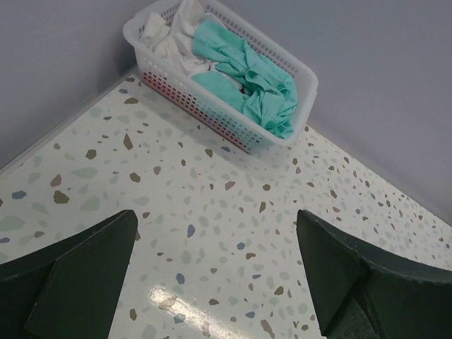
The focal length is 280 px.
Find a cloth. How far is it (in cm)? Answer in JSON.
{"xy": [270, 98], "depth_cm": 51.6}
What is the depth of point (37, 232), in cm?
35.0
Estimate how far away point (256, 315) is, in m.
0.42
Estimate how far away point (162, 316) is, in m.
0.36
